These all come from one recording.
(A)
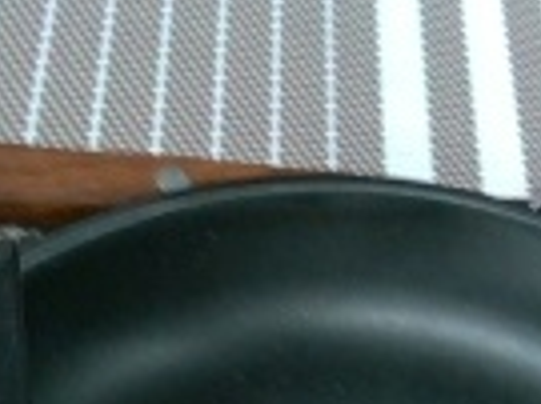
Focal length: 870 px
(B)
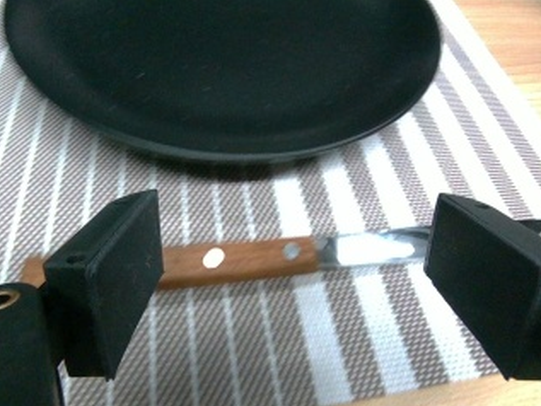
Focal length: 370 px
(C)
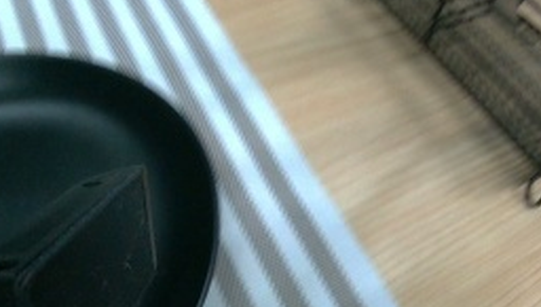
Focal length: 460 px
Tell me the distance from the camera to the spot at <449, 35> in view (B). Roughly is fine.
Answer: about 24 centimeters
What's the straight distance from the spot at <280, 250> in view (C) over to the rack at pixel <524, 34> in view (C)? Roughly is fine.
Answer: about 24 centimeters
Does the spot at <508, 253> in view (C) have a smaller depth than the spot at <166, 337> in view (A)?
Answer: no
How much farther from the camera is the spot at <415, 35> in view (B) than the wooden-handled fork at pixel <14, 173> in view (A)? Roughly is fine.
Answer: 3 centimeters
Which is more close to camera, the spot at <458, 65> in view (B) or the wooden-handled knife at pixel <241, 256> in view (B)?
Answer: the wooden-handled knife at pixel <241, 256> in view (B)
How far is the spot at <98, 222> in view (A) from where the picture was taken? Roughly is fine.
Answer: about 14 centimeters
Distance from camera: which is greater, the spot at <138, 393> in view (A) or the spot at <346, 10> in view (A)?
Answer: the spot at <346, 10> in view (A)
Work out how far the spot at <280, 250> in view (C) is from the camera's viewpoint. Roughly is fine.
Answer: about 23 centimeters
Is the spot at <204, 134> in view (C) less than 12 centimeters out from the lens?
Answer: no
